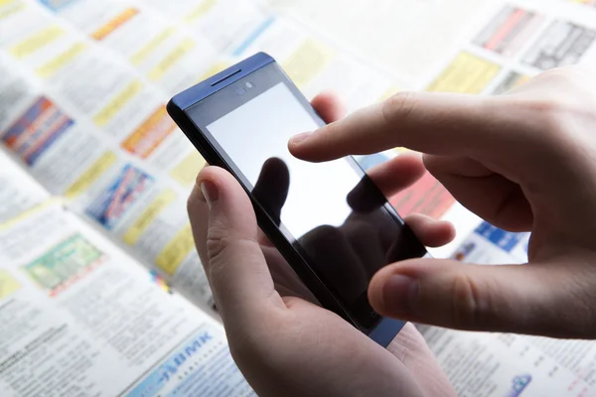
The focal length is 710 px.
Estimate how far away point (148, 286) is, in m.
0.282
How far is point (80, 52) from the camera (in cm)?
34.5
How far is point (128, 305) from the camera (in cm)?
27.5
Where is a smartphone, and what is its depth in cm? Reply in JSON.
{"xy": [298, 190], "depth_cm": 24.2}
